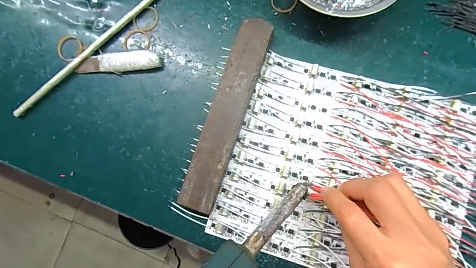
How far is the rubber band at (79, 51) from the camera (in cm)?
28.5
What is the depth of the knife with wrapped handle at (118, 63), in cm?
27.6
